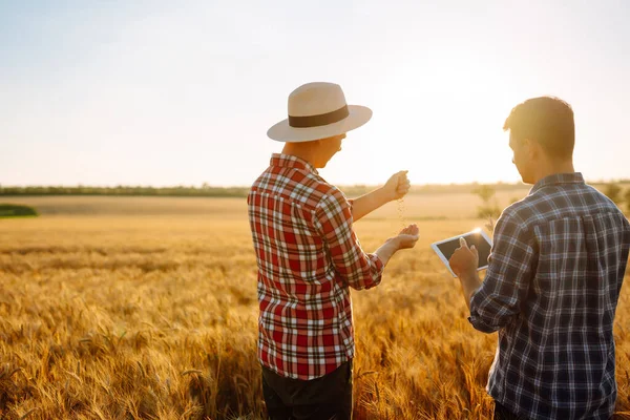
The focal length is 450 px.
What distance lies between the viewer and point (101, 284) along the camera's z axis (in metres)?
6.51

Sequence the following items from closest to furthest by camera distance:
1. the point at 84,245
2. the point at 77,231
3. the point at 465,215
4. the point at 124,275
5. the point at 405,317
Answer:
1. the point at 405,317
2. the point at 124,275
3. the point at 84,245
4. the point at 77,231
5. the point at 465,215

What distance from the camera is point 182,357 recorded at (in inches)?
117

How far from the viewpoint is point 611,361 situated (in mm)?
1785

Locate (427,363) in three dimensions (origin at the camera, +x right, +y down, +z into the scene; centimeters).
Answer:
(72, 98, 285)

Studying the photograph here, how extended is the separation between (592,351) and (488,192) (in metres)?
17.1

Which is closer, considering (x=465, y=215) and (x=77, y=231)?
(x=77, y=231)

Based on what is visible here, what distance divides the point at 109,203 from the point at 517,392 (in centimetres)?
5170

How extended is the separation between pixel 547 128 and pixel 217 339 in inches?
99.7

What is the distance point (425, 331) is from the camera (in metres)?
3.65

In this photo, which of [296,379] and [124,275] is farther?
[124,275]

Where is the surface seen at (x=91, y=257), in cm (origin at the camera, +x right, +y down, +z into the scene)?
(-506, 108, 1016)

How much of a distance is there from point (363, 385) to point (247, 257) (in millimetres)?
7575

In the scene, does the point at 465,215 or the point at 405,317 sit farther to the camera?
the point at 465,215

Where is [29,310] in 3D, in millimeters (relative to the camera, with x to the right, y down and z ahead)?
(-2836, 997, 4457)

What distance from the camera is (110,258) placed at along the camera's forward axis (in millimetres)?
9953

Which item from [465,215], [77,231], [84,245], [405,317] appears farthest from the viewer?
[465,215]

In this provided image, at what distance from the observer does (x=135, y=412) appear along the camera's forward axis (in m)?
2.22

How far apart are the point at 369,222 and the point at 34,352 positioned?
3139 centimetres

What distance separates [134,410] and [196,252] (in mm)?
10038

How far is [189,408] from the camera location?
2227 mm

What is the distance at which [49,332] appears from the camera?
3.64 meters

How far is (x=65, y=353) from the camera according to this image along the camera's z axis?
10.7ft
